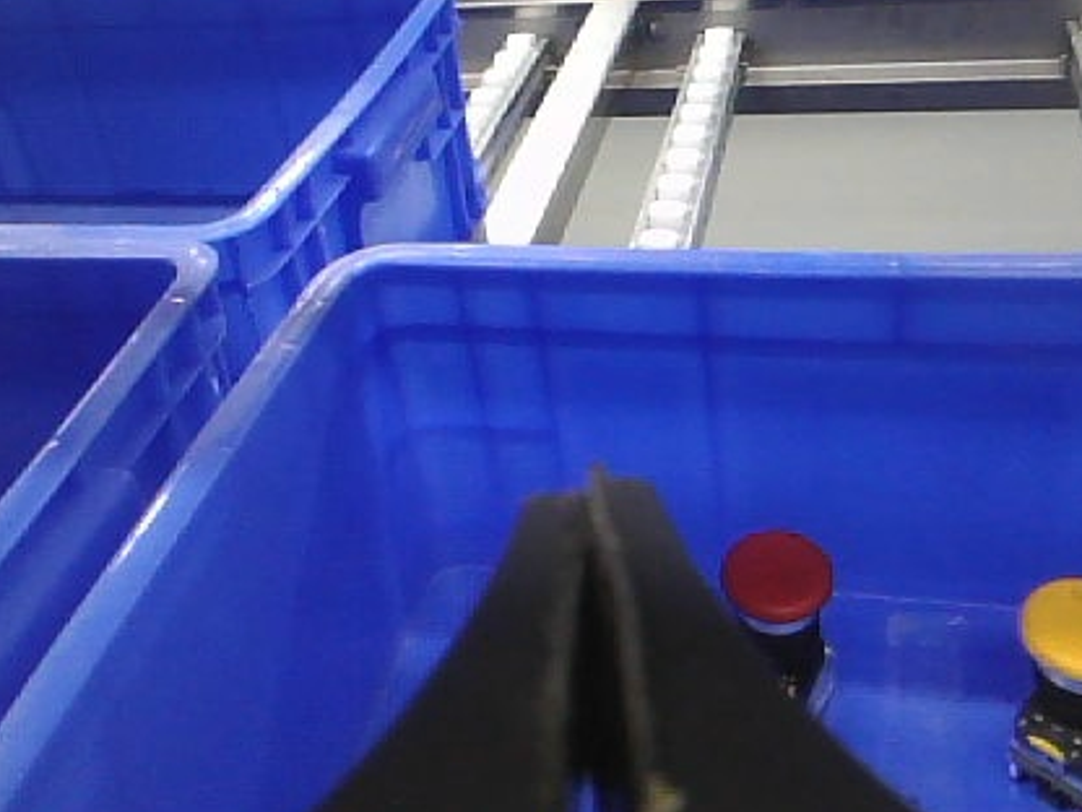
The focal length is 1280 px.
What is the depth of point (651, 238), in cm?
81.4
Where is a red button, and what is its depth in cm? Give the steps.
Location: (776, 573)
Endpoints: (721, 577), (831, 577)
Apparent size = 831 − 721 = 110 px
Actual size ≈ 3.7 cm
Depth = focal length × actual size ÷ apparent size = 1280 × 3.7 ÷ 110 = 43.1 cm
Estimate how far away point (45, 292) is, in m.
0.533
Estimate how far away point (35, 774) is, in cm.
30.9
